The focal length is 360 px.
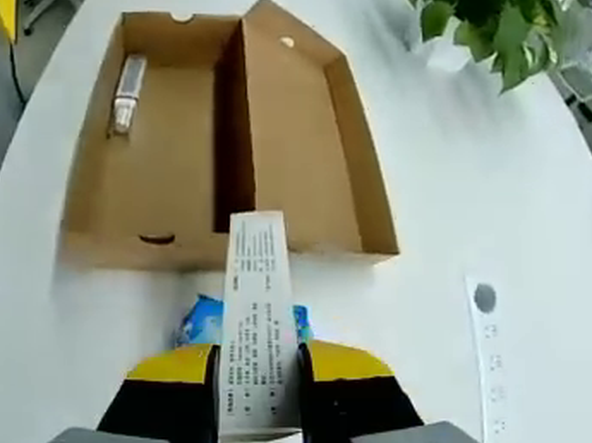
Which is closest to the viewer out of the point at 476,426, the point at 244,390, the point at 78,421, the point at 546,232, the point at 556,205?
the point at 244,390

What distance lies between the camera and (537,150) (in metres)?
0.607

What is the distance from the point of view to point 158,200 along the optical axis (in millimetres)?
354

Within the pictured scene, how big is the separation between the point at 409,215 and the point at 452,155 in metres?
0.154

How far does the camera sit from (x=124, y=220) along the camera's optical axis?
333 millimetres

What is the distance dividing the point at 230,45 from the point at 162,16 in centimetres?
9.8

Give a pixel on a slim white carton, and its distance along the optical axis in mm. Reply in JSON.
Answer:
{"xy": [258, 321], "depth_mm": 131}

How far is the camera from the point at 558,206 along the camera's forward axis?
55.1cm

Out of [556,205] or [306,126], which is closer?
[306,126]

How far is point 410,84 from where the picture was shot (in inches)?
22.21

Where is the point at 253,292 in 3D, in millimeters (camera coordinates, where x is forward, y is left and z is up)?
(142, 17, -29)

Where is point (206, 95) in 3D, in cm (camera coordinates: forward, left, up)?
(43.1, 11.2, 16.0)

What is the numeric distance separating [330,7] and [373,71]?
0.192 metres

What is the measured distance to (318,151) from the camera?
0.392 metres

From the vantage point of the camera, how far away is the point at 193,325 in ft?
0.909

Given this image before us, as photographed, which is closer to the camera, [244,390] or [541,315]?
[244,390]

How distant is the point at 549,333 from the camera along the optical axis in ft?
1.389

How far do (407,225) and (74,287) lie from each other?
37.6 centimetres
